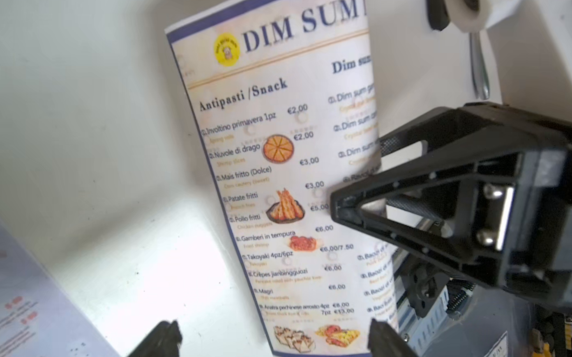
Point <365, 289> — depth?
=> 16.7 centimetres.
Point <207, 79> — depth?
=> 13.7 centimetres.
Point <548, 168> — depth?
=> 11.7 centimetres.
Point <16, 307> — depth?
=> 12.5 centimetres.
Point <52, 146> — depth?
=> 13.1 centimetres.
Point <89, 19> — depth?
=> 13.9 centimetres.
